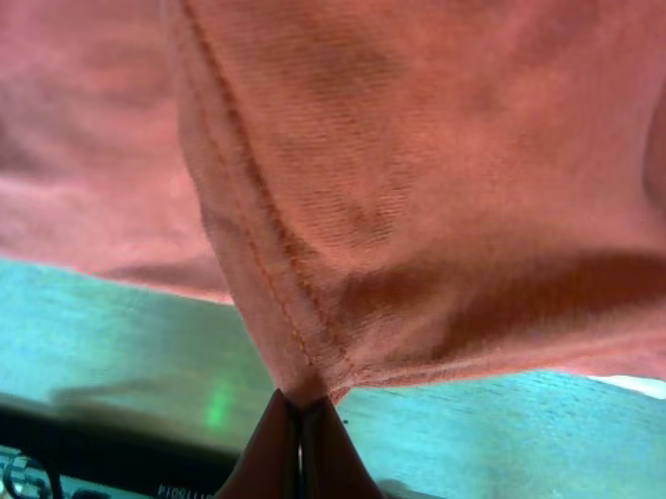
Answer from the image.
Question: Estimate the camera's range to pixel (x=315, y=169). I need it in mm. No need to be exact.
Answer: 125 millimeters

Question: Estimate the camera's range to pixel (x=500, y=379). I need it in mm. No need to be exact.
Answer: 204 millimeters

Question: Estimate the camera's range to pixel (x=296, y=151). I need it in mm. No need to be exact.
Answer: 123 millimeters

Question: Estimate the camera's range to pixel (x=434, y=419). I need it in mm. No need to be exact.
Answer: 228 millimeters

